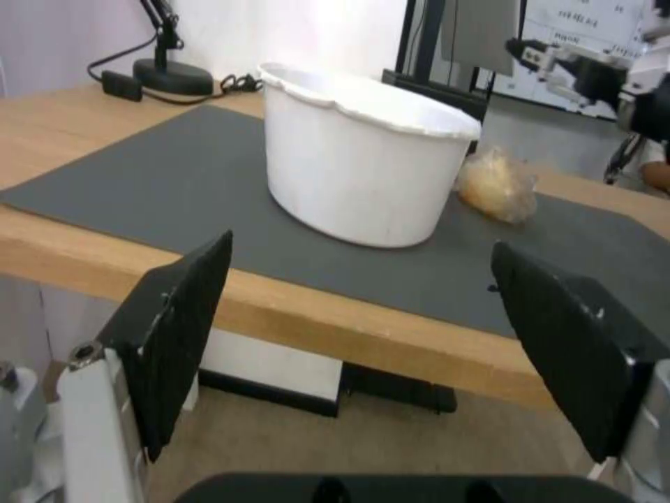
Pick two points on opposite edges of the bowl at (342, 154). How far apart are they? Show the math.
Real size ≈ 18.3 cm
Opposite edges: (264, 129), (450, 190)
Size in pixels = √((450 − 264)² + (190 − 129)²) = 196 px
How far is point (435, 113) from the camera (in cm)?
40.0
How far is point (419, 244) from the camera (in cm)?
34.7
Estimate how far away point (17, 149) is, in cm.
32.3
